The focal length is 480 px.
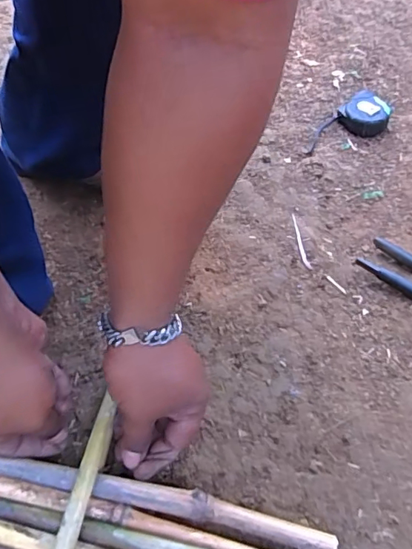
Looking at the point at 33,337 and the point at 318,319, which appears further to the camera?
the point at 318,319

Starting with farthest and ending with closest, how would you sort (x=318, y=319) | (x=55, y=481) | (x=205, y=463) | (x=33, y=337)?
(x=318, y=319) > (x=205, y=463) > (x=55, y=481) > (x=33, y=337)

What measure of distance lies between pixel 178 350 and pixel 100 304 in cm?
19.1

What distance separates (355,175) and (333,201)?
6.7 cm

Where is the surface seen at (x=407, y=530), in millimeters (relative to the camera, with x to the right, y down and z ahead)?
(161, 201, 407)

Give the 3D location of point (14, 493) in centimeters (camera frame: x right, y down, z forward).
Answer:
(-14.6, 16.5, 38.7)

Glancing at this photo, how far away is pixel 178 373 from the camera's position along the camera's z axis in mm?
375

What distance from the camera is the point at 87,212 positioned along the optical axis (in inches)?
24.55

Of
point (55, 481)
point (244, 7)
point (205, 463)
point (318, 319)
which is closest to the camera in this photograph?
point (244, 7)

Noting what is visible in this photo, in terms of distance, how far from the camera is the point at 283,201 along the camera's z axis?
0.64 metres

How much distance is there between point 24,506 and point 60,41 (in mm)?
405

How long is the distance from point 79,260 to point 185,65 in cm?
37.5

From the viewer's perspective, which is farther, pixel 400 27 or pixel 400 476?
pixel 400 27

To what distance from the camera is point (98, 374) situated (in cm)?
48.0

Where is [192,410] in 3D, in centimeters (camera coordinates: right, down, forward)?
(-1.1, 10.4, 39.1)

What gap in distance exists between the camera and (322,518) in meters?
0.41

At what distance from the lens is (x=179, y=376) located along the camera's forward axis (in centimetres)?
37.5

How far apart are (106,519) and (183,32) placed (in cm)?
34.6

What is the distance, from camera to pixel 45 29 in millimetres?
445

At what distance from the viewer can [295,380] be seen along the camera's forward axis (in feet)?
1.58

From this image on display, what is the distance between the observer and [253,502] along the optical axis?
417 mm

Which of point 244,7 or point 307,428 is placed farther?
point 307,428

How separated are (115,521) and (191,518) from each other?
0.189ft
